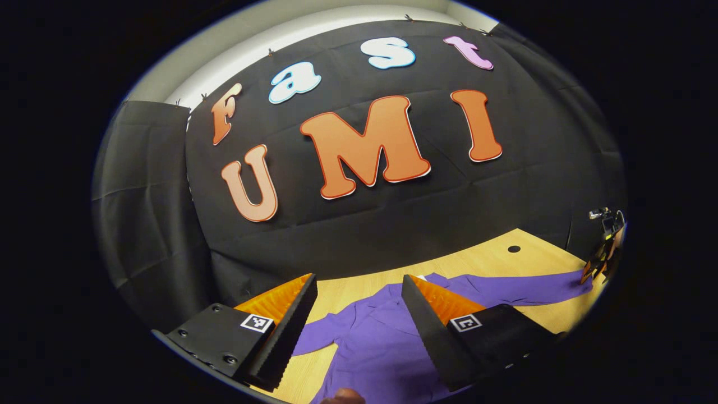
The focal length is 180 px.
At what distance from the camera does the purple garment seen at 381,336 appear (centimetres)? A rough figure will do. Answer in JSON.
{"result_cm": 33}
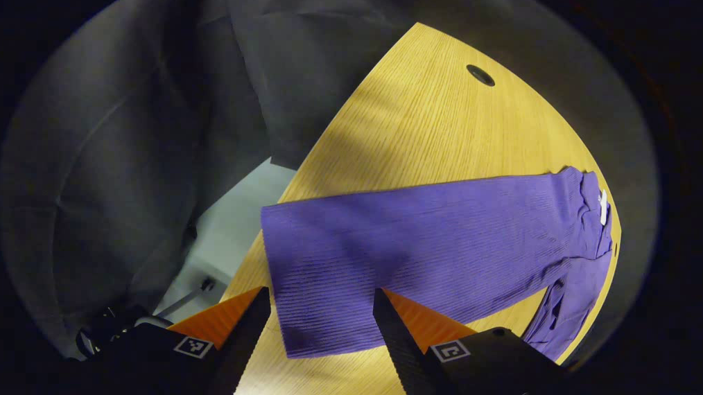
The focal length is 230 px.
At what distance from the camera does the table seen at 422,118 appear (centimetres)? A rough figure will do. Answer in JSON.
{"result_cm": 22}
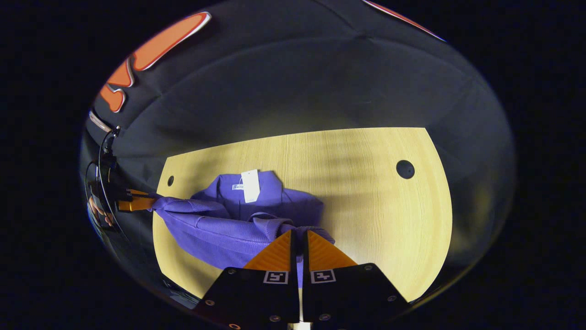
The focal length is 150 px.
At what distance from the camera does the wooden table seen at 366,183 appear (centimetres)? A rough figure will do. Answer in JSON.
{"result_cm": 31}
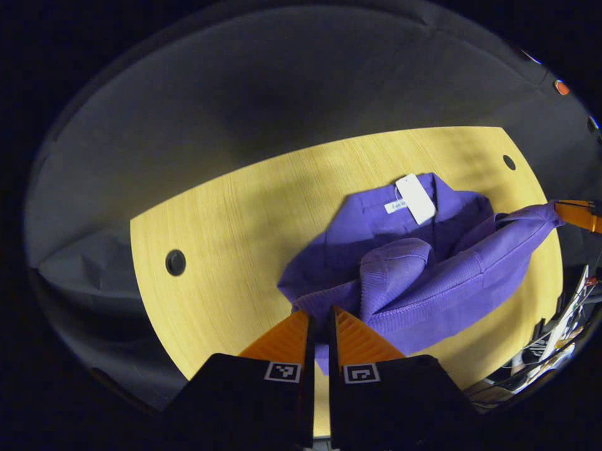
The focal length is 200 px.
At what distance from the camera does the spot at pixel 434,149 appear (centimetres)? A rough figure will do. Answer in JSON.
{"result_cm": 34}
